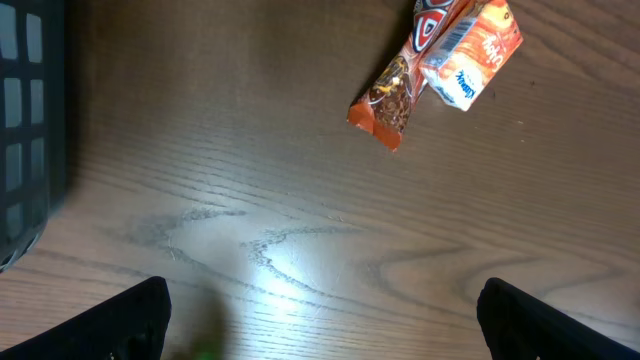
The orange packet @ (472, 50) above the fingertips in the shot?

Yes.

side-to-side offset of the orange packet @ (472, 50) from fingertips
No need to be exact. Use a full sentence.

With respect to the gripper tips, the lateral displacement of the orange packet @ (472, 50) is 0.11 metres right.

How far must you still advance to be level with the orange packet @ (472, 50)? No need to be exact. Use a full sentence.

The approach depth from the fingertips to the orange packet @ (472, 50) is about 0.18 metres.

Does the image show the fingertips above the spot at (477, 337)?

Yes.

